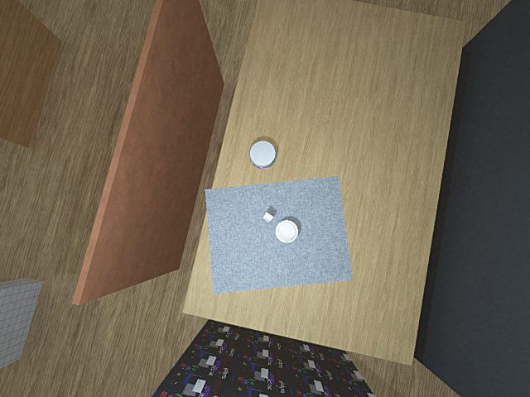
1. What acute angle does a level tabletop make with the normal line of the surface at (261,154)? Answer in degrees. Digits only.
90
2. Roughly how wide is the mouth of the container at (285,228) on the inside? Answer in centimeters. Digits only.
5.7
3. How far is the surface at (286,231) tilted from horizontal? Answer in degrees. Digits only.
0
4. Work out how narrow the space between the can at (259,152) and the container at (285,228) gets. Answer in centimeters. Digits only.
17.4
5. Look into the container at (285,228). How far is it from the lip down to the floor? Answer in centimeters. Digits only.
4.6
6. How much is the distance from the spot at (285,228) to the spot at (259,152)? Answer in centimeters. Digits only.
24.7
